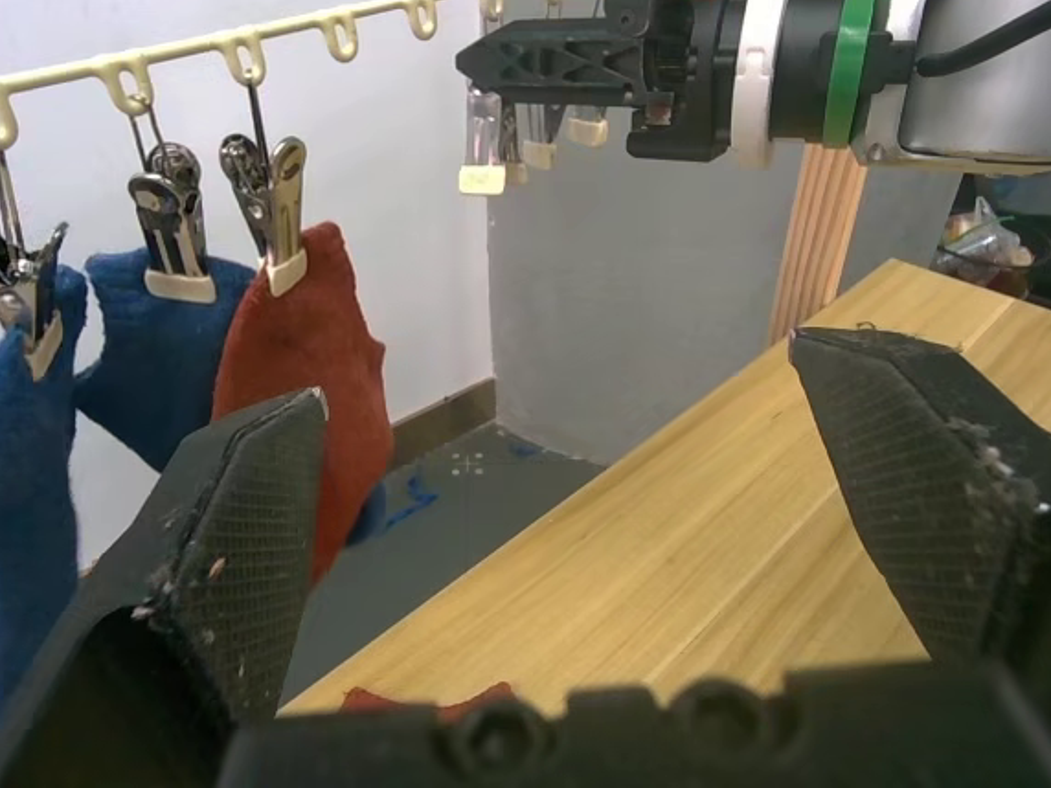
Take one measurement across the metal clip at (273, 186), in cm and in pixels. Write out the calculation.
Actual size ≈ 2.7 cm
Edge pixels: (237, 201), (302, 175)
Size in pixels = √((302 - 237)² + (201 - 175)²) = 70 px
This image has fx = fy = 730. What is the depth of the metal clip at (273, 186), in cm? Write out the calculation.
Distance = focal length · actual size / size in pixels = 730 · 2.7 / 70 = 28.2 cm
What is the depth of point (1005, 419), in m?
0.07
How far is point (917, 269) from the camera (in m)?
0.57
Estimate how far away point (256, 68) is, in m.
0.22
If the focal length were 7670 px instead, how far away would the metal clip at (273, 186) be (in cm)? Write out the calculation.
Distance = focal length · actual size / size in pixels = 7670 · 2.7 / 70 = 295.8 cm
